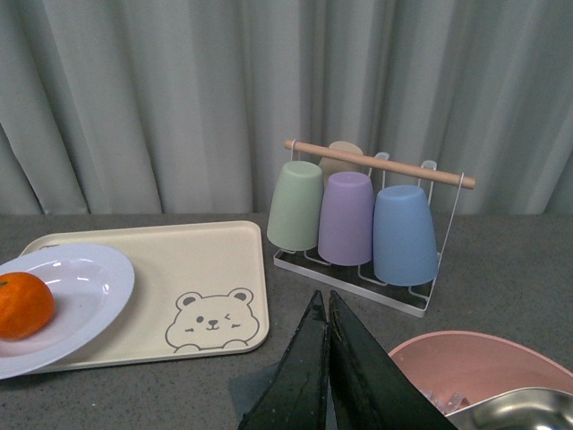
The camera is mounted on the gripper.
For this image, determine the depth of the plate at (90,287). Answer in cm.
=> roughly 51.4 cm
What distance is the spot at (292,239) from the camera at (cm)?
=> roughly 48.5 cm
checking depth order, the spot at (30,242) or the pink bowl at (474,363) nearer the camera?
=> the pink bowl at (474,363)
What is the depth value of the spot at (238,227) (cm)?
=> roughly 63.7 cm
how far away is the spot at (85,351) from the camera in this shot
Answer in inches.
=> roughly 16.4 in
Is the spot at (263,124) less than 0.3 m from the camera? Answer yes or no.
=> no
